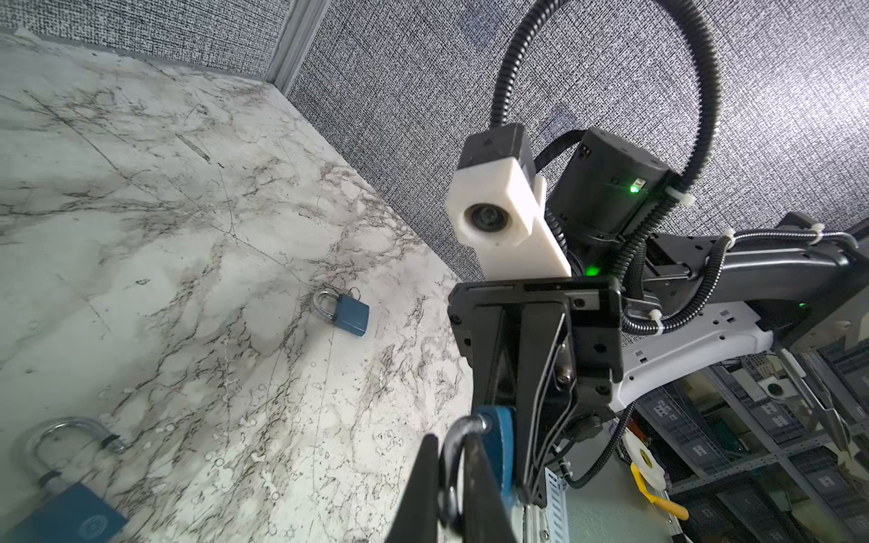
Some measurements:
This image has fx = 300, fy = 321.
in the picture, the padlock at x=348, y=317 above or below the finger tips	Above
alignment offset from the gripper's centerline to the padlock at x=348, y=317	Left: 11.6 cm, down: 11.7 cm
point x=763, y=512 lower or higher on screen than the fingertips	Lower
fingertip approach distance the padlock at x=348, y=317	24.9 cm
